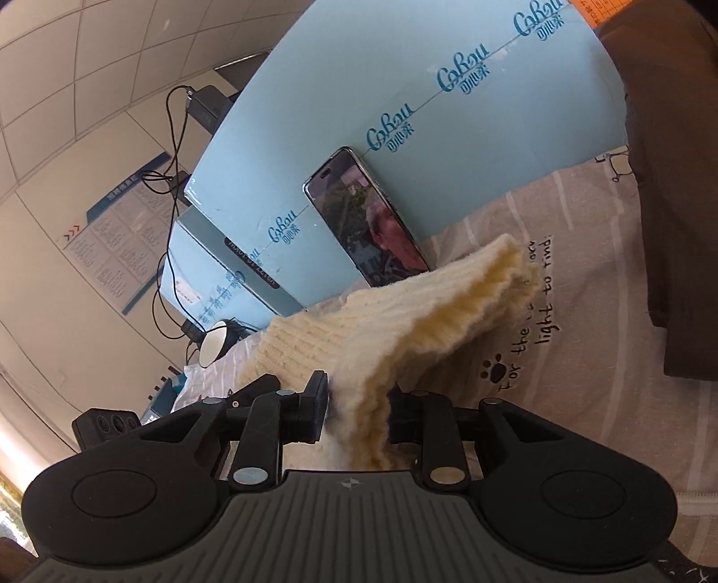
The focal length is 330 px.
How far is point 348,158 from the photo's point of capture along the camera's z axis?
0.934 ft

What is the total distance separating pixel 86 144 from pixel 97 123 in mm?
198

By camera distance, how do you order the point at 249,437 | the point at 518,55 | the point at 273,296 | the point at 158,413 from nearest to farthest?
the point at 249,437 < the point at 518,55 < the point at 273,296 < the point at 158,413

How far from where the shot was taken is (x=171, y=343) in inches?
79.87

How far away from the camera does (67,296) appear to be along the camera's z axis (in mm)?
1633

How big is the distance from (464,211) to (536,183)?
77 millimetres

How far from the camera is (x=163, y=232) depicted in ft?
7.097

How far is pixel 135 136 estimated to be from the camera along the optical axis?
213.2 centimetres

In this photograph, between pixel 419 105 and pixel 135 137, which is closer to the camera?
pixel 419 105

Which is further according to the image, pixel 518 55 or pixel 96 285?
pixel 96 285

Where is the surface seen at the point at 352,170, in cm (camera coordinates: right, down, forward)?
(0.3, -11.8, 28.9)

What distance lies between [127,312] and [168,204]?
0.886 m

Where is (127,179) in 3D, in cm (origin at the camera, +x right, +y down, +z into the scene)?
(-169.8, -92.5, 204.7)

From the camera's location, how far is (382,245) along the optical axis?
1.025 feet

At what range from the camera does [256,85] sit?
0.897 ft

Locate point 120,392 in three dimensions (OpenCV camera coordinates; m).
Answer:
(-1.457, 0.590, 1.732)

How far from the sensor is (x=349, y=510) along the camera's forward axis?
4.7 cm

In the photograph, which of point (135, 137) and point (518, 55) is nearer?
point (518, 55)

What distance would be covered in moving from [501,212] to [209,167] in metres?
0.324

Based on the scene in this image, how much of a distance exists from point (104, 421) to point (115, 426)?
17 millimetres

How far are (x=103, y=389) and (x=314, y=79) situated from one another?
2215mm

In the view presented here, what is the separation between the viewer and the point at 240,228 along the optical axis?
1.327 feet

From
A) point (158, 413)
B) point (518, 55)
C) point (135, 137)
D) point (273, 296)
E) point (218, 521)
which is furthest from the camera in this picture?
point (135, 137)
